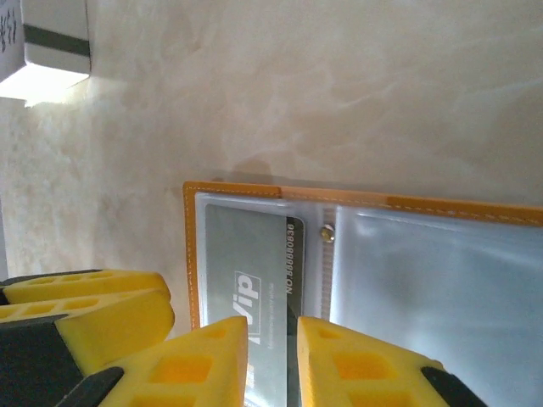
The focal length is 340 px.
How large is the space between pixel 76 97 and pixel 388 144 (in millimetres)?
262

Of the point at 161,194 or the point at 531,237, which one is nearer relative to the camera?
the point at 531,237

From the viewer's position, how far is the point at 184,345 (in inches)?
2.84

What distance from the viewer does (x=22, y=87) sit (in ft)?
0.904

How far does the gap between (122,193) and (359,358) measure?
206mm

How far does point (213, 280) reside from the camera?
15.8cm

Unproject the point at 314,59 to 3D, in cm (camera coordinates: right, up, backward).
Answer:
(1.6, 5.4, -12.2)

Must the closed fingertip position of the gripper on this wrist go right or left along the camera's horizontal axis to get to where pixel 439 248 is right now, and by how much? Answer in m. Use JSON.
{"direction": "right", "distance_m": 0.047}

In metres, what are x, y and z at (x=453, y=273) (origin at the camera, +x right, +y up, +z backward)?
(0.051, -0.018, -0.092)

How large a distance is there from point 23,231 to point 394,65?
480 mm

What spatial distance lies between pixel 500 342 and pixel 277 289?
0.073 metres

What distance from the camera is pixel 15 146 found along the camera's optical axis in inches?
16.01

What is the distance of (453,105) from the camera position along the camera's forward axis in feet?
0.307

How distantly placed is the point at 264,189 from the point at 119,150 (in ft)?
0.456

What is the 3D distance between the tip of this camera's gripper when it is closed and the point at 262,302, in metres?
0.045

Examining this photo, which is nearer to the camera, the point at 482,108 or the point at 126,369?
the point at 126,369

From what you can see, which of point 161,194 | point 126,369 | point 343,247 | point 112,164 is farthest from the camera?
point 112,164

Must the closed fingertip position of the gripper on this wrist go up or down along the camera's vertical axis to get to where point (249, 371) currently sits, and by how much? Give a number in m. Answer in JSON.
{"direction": "down", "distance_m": 0.038}

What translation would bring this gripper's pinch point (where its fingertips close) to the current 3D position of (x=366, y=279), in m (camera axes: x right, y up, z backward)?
(0.029, 0.012, -0.013)

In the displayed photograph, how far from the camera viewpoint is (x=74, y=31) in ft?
0.774

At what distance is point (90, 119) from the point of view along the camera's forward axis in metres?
0.255

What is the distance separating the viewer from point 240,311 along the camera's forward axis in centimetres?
14.7

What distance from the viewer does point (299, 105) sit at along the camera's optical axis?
12.8 cm

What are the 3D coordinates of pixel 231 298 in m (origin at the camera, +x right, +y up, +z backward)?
(-0.018, -0.041, -0.151)

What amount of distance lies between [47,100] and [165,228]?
0.220m

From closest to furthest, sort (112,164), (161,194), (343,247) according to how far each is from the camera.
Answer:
(343,247), (161,194), (112,164)

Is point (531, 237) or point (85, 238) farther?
point (85, 238)
